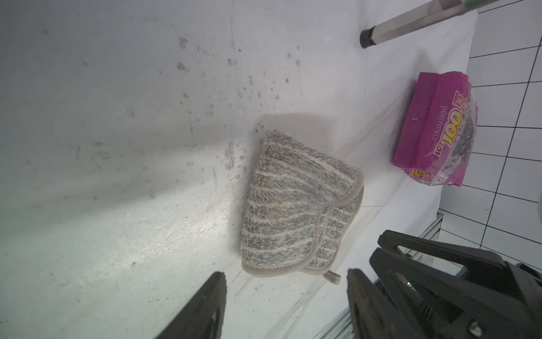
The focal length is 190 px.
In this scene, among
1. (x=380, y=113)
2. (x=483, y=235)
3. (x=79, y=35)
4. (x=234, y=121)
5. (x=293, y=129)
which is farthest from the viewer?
(x=483, y=235)

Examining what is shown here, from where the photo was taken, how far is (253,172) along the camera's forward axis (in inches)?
6.36

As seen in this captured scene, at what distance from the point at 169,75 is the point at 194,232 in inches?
4.03

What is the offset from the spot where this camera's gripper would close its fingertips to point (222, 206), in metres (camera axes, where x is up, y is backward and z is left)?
(0.022, -0.057, 0.044)

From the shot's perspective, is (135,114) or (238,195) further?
(238,195)

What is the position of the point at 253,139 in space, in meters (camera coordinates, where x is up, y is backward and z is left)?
(0.023, -0.155, 0.019)

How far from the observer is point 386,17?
214 millimetres

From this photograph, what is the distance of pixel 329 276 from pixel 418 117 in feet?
0.783

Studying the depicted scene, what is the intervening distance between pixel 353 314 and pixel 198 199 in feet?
0.378

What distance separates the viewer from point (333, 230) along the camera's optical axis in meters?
0.199

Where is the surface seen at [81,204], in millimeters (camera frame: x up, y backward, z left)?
(-18, -104, 108)

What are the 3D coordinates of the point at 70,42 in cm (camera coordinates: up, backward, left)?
(5.5, -8.9, 9.6)

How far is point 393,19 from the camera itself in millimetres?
176

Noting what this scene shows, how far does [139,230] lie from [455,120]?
0.368 meters

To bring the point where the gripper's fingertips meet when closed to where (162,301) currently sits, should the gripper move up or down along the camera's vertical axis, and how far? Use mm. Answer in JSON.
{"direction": "down", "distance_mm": 42}

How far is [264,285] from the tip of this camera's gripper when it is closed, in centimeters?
12.5

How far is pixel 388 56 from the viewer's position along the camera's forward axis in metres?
0.233

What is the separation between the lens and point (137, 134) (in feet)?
0.363

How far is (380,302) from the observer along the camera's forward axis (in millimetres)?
70

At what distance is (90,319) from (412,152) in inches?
14.48

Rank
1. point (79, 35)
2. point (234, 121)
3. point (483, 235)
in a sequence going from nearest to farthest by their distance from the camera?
point (79, 35), point (234, 121), point (483, 235)

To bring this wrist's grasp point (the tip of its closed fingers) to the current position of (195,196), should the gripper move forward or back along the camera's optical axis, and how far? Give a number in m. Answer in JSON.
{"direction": "forward", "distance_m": 0.043}

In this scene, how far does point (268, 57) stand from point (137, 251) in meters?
0.158

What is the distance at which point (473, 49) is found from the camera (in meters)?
0.397

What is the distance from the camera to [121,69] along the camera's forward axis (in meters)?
0.100

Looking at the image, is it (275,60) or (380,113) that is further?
(380,113)

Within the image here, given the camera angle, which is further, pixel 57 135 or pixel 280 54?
pixel 280 54
